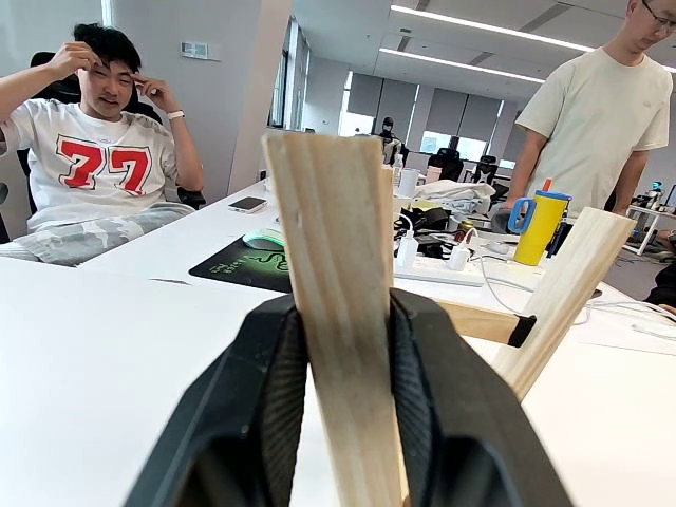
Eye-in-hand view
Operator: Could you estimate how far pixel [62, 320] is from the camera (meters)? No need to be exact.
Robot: I'd say 0.38 meters.
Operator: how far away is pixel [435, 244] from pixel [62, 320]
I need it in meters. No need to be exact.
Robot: About 0.75 meters.
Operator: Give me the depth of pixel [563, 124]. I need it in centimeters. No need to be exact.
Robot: It's about 129 centimeters away.
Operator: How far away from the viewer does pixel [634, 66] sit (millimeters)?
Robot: That's 1151 millimeters.
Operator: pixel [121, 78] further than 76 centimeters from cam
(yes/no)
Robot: yes
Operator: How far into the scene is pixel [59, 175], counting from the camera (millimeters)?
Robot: The depth is 1067 millimeters.
